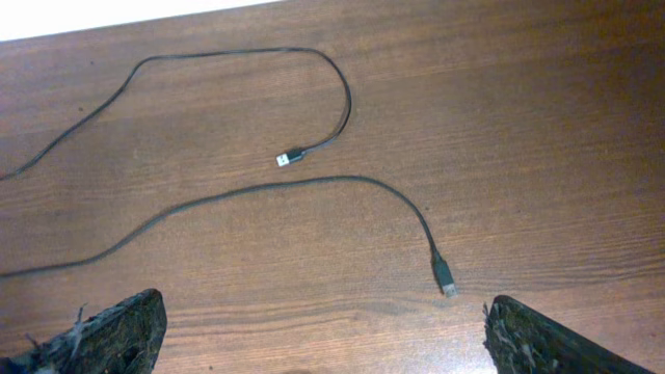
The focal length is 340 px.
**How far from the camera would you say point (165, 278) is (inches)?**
14.6 inches or so.

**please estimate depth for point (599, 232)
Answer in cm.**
Its depth is about 36.6 centimeters.

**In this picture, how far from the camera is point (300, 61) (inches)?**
Somewhere near 17.2 inches.

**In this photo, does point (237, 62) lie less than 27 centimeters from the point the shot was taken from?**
No

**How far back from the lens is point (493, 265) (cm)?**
36.1 centimeters from the camera.

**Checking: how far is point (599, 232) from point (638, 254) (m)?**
Just about 0.043 meters.

